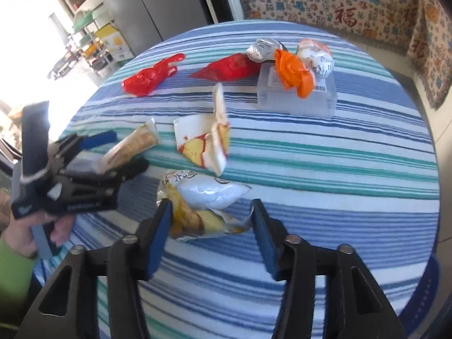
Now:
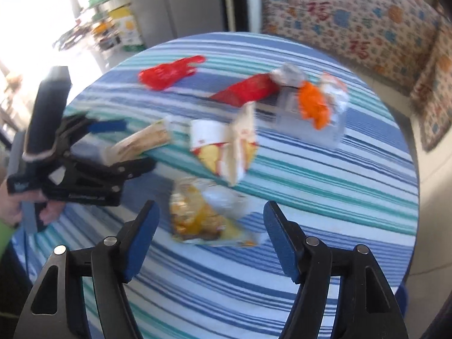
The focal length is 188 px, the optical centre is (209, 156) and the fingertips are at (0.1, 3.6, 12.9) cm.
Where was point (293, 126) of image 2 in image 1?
[280, 101]
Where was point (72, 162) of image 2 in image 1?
[68, 177]
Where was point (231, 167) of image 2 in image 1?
[213, 156]
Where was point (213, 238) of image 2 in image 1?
[199, 233]
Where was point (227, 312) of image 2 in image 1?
[230, 313]
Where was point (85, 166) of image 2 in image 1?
[80, 179]
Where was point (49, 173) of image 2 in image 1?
[47, 191]
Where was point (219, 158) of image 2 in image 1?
[203, 150]
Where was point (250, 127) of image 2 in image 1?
[222, 109]
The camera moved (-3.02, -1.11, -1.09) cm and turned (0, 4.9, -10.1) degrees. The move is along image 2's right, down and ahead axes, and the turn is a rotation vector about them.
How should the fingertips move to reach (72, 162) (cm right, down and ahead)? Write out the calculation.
Match in image 1: (68, 177)
Lens distortion: too large to triangulate
Depth ≈ 14.5 cm
Right of the camera ≈ -13.2 cm
Down from the camera ≈ 0.5 cm
Offset = (right, down, depth) - fingertips = (-13.2, 0.5, 14.5) - (0.1, 3.6, 12.9) = (-13.3, -3.1, 1.6) cm
If I closed now, would that point be between the fingertips? no
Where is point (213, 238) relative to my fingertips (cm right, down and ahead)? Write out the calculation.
Match in image 1: (199, 233)
Lens distortion: small
Without the rotation = (199, 233) rotated by (0, -4.9, 10.1) degrees = (169, 229)
Shift in x = 169 - 213 = -44 px
Pixels from centre = 169 - 209 = -40 px
Depth = (focal length · move right - pixels from centre · move ahead) / shift = (188 · (-3.02) - (-40) · (-1.09)) / (-44) = (-567.76 - 43.6) / (-44) = -611.36 / (-44) = 13.9 cm
Right of the camera ≈ 0.3 cm
Down from the camera ≈ 6.4 cm
Offset = (right, down, depth) - fingertips = (0.3, 6.4, 13.9) - (0.1, 3.6, 12.9) = (0.2, 2.8, 1.0) cm
If I closed now, would that point be between the fingertips? no
